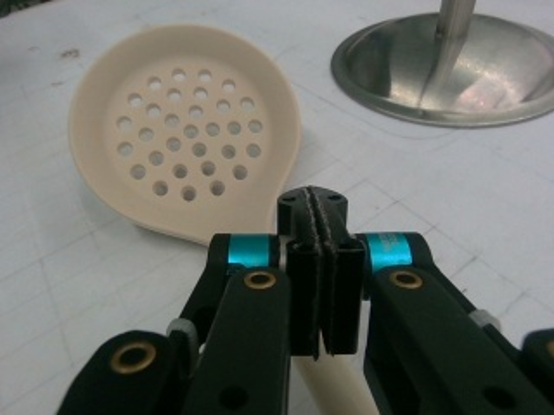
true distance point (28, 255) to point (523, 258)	20.9 centimetres
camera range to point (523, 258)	14.1 centimetres
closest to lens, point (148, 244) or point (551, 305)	Point (551, 305)
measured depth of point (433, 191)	16.9 centimetres
